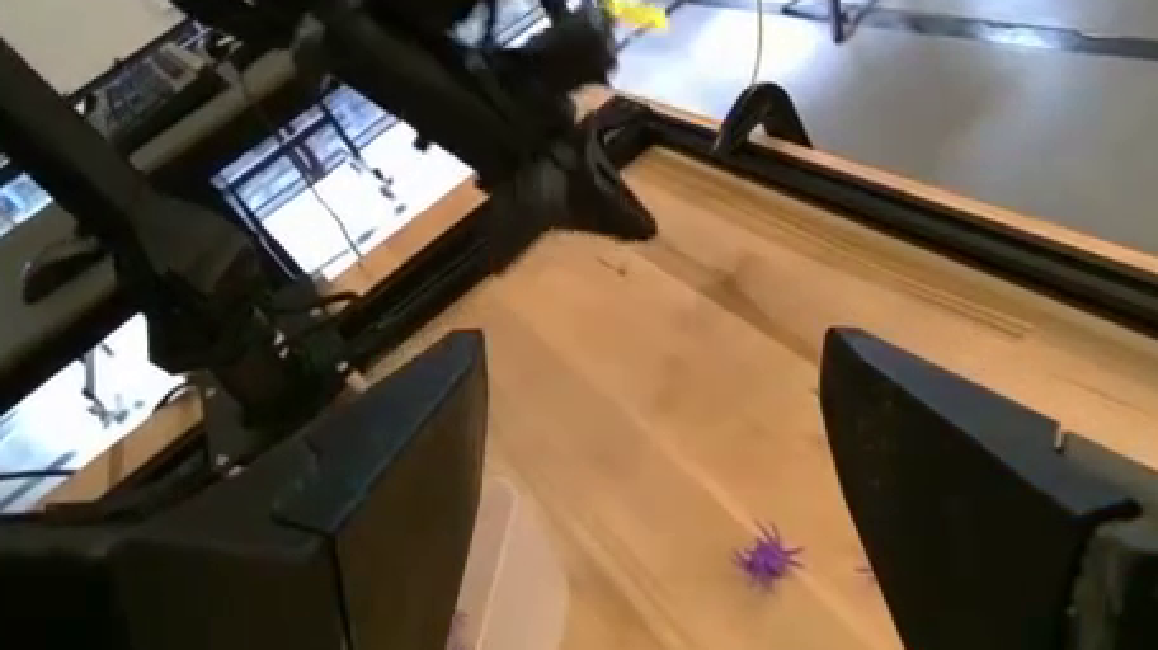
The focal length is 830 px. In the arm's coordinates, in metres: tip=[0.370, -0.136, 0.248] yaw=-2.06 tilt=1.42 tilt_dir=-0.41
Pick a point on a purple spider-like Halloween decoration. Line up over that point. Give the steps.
Purple spider-like Halloween decoration: pixel (768, 559)
Going straight down, the gripper lands: below the picture
Offset right in the picture: about -0.051 m
Offset up in the picture: about 0.154 m
Picture right, in the arm's axes = (cos(yaw), sin(yaw)) = (cos(-2.06), sin(-2.06)) = (-0.470, -0.883)
Picture up, in the arm's axes = (-sin(yaw), cos(yaw)) = (0.883, -0.470)
Move = offset right * picture right + offset up * picture up = -0.051 * (-0.470, -0.883) + 0.154 * (0.883, -0.470) = (0.160, -0.027) m
Target = tip + move = (0.370, -0.136) + (0.160, -0.027) = (0.530, -0.163) m
Length of the move = sqrt(0.160^2 + (-0.027)^2) = 0.162 m
Already lined up (within 0.02 m)? 0.162 >= 0.02, so no
